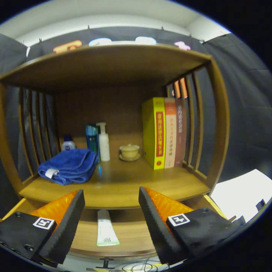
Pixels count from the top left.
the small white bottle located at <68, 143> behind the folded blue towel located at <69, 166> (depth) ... 17 centimetres
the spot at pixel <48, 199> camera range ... 21 centimetres
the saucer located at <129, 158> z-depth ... 49 centimetres
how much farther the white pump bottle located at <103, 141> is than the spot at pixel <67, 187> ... 21 centimetres
